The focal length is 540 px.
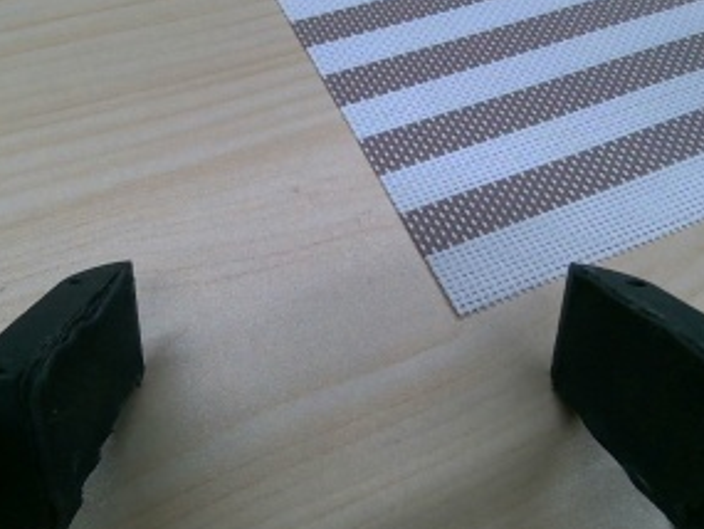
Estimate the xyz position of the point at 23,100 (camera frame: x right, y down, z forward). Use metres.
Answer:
(-0.083, -0.042, 0.128)

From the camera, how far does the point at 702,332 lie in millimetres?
67

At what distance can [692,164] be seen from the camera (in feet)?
0.439

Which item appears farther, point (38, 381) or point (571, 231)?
point (571, 231)

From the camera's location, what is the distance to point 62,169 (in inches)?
4.70

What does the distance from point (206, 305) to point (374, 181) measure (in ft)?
0.156

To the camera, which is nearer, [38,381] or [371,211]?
[38,381]

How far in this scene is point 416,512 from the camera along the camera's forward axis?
92mm

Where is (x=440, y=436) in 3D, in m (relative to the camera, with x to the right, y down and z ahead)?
(0.016, 0.031, 0.098)

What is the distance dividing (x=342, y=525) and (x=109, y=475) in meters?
0.041

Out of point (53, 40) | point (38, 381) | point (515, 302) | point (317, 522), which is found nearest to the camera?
point (38, 381)

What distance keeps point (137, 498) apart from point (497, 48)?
0.454 ft

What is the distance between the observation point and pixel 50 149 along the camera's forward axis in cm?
12.2

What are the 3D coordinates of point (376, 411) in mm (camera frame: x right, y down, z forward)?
(4, 27, 99)

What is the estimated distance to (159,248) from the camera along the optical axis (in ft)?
0.367

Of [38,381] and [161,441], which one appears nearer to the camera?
[38,381]

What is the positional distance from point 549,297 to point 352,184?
0.049 meters

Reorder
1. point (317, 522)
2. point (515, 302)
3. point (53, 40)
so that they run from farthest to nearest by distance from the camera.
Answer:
point (53, 40)
point (515, 302)
point (317, 522)

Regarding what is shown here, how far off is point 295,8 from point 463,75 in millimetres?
51

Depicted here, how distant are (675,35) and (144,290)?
0.514ft

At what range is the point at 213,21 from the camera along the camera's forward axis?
0.147m

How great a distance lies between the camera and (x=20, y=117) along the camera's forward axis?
12.6 centimetres

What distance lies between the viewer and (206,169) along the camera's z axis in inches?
4.83
